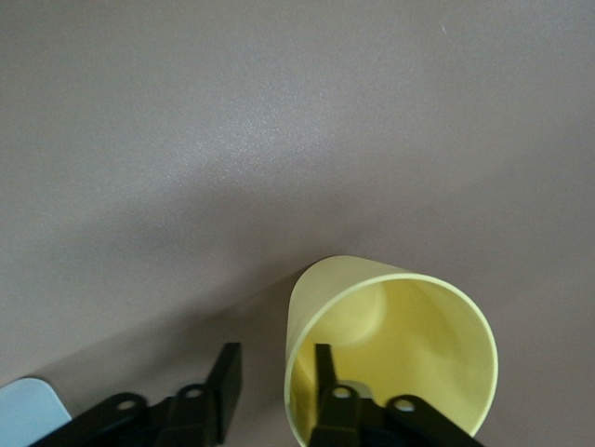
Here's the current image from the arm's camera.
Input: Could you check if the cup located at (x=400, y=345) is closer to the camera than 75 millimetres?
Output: no
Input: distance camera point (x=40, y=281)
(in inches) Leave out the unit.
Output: 7.1
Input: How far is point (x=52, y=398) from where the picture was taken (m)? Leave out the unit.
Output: 0.182
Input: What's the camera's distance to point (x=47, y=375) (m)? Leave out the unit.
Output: 0.186
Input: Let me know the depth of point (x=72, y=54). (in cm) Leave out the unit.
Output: 17.0
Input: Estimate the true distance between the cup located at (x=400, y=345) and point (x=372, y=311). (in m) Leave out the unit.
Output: 0.026
